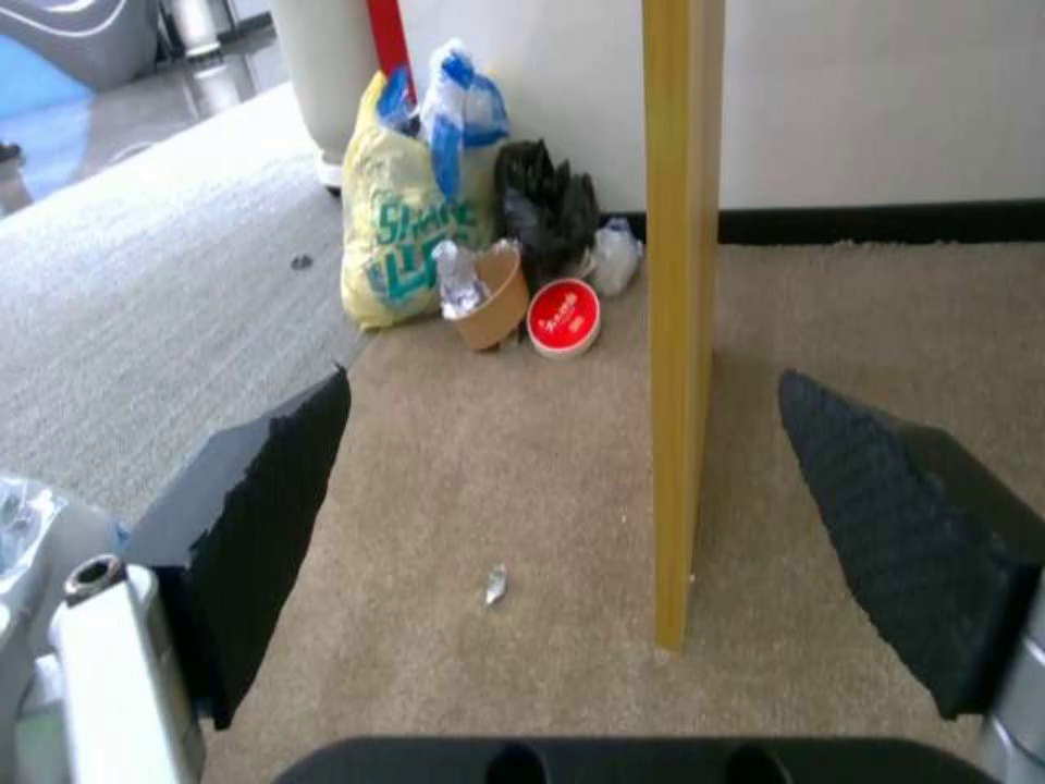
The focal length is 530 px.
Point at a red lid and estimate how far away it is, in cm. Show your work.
Position in the image: (563, 317)
Edges: (527, 317), (600, 317)
Size in the image = 600 - 527 = 73 px
Physical size ≈ 11.6 cm
Depth = focal length · physical size / size in the image = 530 · 11.6 / 73 = 84.2 cm
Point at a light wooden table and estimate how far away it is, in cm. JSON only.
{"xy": [681, 327], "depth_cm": 34.3}
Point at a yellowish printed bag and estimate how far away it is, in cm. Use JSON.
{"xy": [398, 245], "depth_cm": 89.5}
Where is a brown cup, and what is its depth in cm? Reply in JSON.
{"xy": [493, 303], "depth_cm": 82.0}
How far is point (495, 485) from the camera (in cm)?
66.7
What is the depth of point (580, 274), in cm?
88.4
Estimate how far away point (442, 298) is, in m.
0.873
